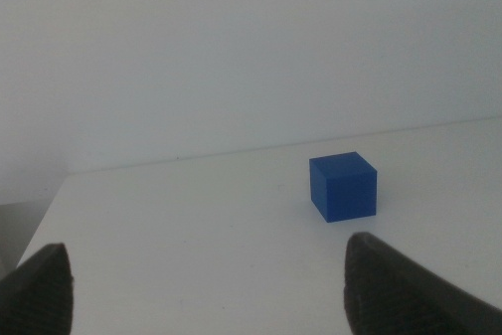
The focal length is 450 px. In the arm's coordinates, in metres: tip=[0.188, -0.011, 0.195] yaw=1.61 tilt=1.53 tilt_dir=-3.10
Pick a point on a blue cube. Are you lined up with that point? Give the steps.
Blue cube: at (343, 186)
Spot straight below the gripper: below the picture
Gap right in the picture ≈ 0.119 m
Gap up in the picture ≈ 0.281 m
Picture right, in the arm's axes = (cos(yaw), sin(yaw)) = (cos(1.61), sin(1.61)) = (-0.039, 0.999)
Picture up, in the arm's axes = (-sin(yaw), cos(yaw)) = (-0.999, -0.039)
Move = gap right × picture right + gap up × picture up = 0.119 × (-0.039, 0.999) + 0.281 × (-0.999, -0.039) = (-0.285, 0.108) m
Target = tip + move = (0.188, -0.011) + (-0.285, 0.108) = (-0.097, 0.097) m
Length of the move = √((-0.285)² + 0.108²) = 0.305 m
Lined up (within 0.02 m)? 0.305 ≥ 0.02, so no
